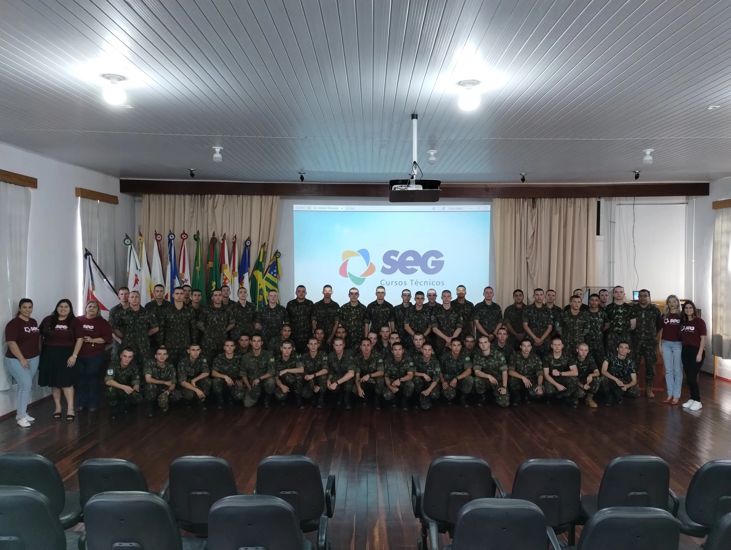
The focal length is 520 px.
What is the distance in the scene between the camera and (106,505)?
7.19 feet

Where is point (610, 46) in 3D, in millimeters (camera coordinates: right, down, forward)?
(1574, -1472, 3352)

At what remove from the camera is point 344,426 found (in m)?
6.21

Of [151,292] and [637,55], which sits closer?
[637,55]

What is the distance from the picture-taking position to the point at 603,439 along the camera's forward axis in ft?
18.8

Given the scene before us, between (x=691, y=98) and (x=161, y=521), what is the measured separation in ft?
16.4

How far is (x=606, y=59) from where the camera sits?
3570 mm

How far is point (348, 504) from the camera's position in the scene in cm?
412

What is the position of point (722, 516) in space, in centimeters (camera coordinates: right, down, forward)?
(165, 112, 241)

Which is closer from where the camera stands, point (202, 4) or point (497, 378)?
point (202, 4)

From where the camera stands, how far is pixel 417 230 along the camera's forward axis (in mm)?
9625

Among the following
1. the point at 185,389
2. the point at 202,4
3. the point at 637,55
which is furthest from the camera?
the point at 185,389

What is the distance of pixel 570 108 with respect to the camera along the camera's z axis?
4754 millimetres

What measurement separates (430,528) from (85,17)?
3449 millimetres

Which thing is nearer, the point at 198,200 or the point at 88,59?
the point at 88,59

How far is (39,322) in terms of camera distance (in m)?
6.90

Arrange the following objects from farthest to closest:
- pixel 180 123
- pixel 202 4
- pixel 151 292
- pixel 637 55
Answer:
pixel 151 292
pixel 180 123
pixel 637 55
pixel 202 4

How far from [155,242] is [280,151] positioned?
3.71 meters

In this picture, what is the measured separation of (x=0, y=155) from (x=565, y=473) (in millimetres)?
6943

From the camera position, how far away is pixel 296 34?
3193 millimetres

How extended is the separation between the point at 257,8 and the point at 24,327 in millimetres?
5248

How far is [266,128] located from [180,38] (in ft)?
7.34

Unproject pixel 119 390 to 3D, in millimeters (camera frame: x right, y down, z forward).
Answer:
(-3135, 1472, 6645)
